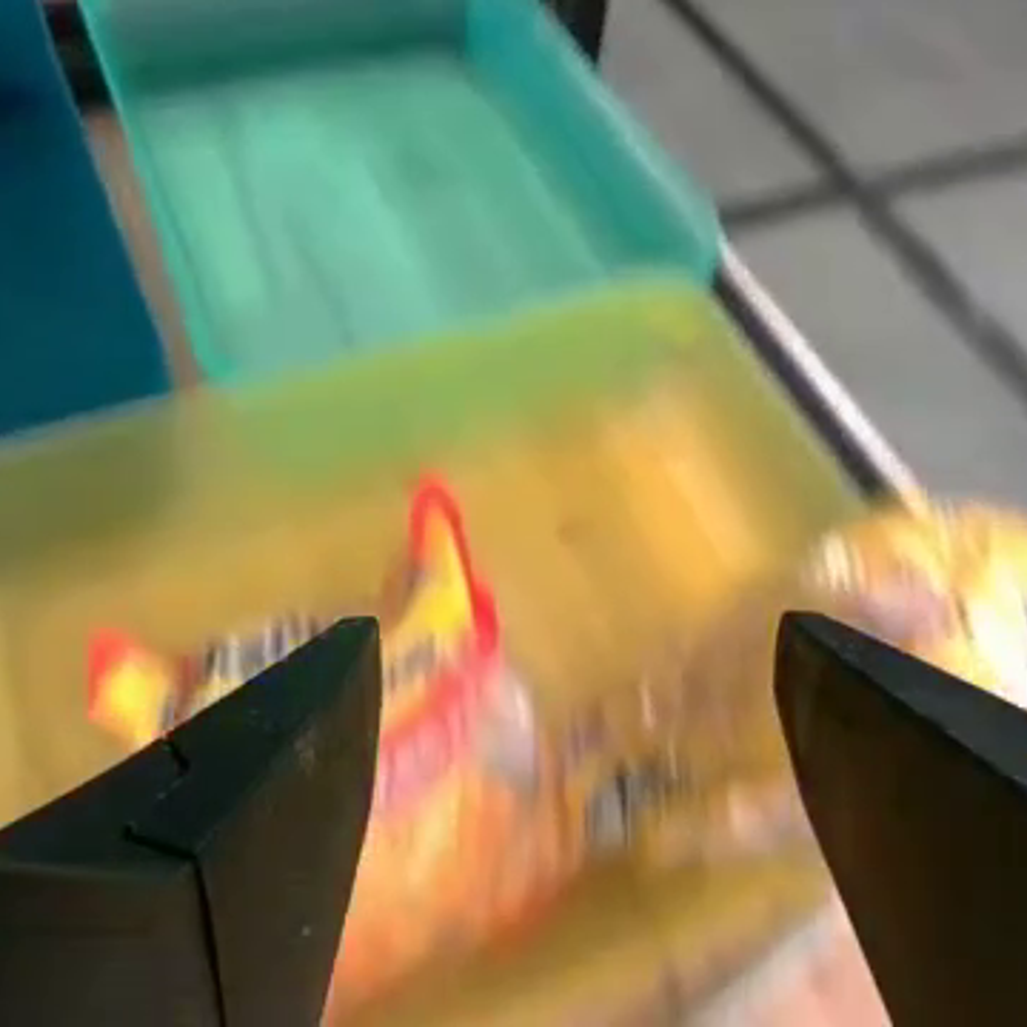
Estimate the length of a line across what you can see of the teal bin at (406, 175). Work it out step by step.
Physical span ~ 19.7 cm
Opposite edges: (146, 195), (605, 92)
Span in the image = sqrt((605 - 146)**2 + (195 - 92)**2) = 470 px
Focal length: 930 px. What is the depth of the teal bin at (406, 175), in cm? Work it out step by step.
Depth = focal length * physical span / span in the image = 930 * 19.7 / 470 = 39.0 cm
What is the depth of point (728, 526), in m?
0.330
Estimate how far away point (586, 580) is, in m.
0.320
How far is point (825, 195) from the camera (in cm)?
174.5
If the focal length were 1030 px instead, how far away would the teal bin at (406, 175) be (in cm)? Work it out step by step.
Depth = focal length * physical span / span in the image = 1030 * 19.7 / 470 = 43.2 cm
